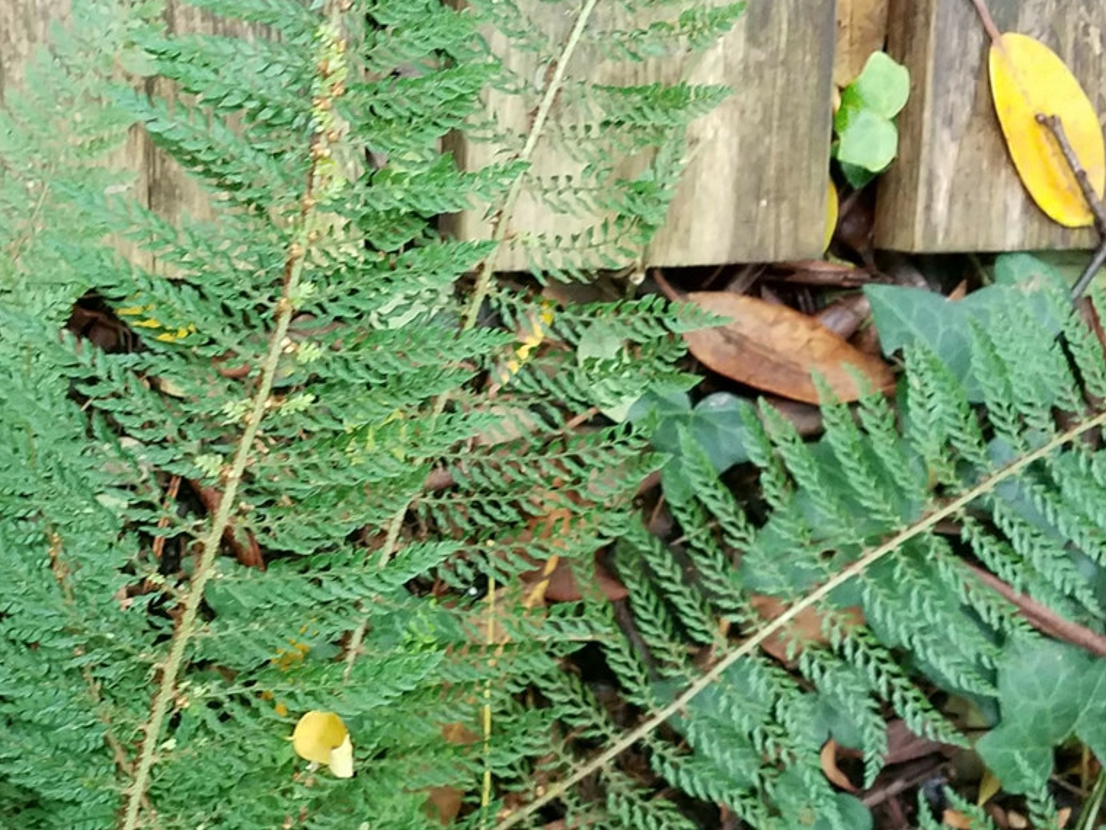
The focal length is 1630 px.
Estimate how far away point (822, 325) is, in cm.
63.2
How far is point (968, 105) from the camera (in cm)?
61.4
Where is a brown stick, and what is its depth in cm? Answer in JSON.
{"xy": [1093, 204], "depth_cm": 61.9}
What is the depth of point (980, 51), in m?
0.611
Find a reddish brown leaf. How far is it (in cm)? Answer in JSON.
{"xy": [782, 351], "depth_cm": 62.2}
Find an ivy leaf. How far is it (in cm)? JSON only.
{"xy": [1045, 708], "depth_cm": 61.7}
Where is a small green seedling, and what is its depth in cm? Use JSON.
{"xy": [870, 118], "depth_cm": 61.2}
